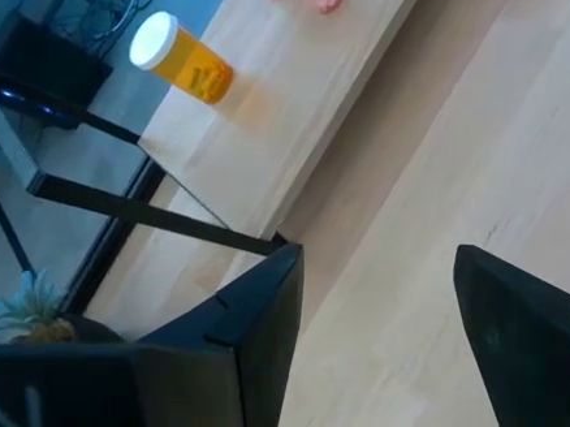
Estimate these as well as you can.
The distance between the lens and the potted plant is 33 centimeters.
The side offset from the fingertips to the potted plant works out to 26 centimeters to the left.
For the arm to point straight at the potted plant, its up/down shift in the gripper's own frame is 15 centimeters down.
